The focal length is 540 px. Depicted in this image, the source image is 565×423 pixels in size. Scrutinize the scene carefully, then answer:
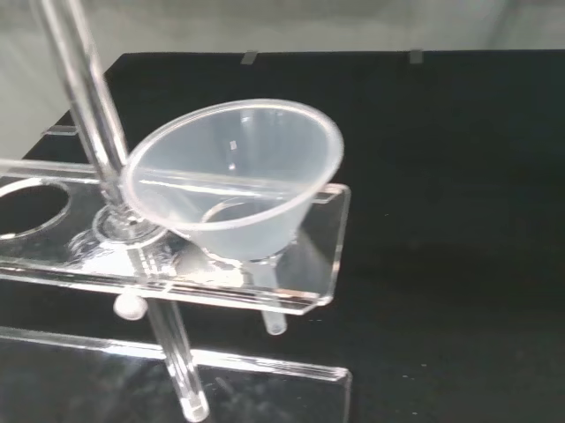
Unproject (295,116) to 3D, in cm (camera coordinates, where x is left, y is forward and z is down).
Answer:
(-0.4, 23.4, -4.2)

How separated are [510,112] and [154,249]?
53.6 cm

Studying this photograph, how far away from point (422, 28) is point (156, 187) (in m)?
1.000

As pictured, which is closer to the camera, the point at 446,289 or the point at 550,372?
the point at 550,372

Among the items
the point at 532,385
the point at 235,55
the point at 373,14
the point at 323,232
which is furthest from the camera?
the point at 373,14

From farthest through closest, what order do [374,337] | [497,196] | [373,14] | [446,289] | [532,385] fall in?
[373,14] > [497,196] > [446,289] > [374,337] > [532,385]

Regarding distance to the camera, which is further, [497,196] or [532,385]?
[497,196]

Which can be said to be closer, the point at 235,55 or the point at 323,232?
the point at 323,232

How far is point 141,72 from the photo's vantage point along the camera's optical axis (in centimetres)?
79.7

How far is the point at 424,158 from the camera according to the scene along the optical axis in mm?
582

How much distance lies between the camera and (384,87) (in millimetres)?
713

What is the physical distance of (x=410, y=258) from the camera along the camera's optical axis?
46.8 cm

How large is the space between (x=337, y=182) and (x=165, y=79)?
0.349 meters

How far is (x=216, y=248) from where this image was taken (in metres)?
0.211

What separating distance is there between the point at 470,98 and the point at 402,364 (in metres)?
0.409

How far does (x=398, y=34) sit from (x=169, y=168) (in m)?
0.977

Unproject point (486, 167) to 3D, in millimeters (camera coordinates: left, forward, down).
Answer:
(-209, 562, -46)

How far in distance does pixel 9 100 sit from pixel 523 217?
3.748 ft

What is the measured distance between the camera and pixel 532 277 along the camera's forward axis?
1.453 ft

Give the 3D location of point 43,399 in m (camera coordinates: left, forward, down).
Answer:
(0.170, 0.384, 0.132)

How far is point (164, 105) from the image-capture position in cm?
71.6

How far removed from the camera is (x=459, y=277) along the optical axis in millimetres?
448

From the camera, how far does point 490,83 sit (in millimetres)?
700
